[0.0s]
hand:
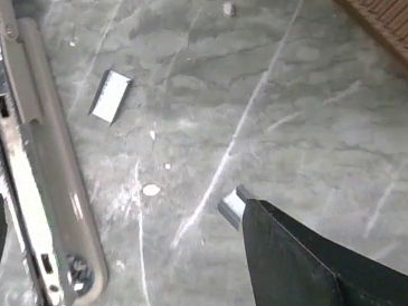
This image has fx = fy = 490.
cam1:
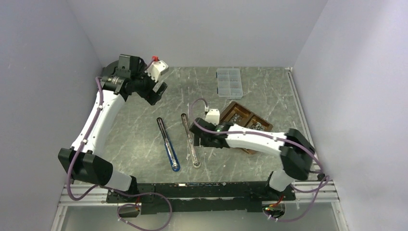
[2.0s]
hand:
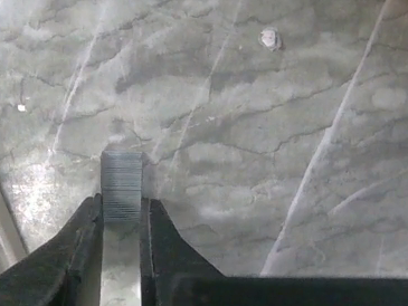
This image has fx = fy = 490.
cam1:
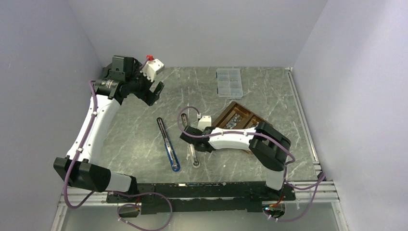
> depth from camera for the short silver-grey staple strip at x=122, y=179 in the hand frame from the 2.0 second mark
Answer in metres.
0.149m
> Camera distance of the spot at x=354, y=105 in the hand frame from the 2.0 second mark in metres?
0.151m
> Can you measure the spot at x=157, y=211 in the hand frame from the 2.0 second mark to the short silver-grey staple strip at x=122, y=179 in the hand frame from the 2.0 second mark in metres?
0.025m
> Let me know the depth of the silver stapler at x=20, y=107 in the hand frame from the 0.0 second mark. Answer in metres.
0.212m
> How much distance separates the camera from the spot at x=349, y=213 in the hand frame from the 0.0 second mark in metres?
0.243m
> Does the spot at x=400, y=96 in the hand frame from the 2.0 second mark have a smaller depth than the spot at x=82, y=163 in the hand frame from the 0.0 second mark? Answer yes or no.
yes
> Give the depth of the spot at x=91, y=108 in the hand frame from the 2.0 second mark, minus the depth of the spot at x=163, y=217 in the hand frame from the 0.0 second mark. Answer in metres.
-0.108m
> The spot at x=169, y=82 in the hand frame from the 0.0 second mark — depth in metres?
0.231m
